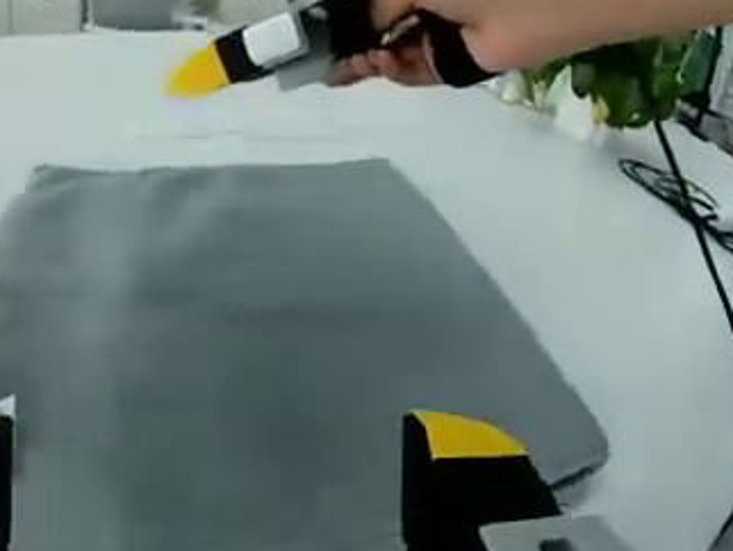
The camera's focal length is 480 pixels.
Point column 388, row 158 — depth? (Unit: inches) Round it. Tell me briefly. The camera sees point column 388, row 158 at a depth of 21 inches.
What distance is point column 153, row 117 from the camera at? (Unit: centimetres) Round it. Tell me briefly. The distance from the camera to point column 153, row 117 is 50 centimetres.
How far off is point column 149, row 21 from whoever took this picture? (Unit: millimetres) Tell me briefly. Point column 149, row 21 sits 1982 millimetres from the camera.
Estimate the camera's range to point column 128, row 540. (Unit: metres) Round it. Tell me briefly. The distance from the camera to point column 128, row 540 is 0.16 metres.
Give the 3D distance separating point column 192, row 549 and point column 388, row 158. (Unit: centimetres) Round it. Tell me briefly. The distance from point column 192, row 549 to point column 388, row 158 is 45 centimetres.
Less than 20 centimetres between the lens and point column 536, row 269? no
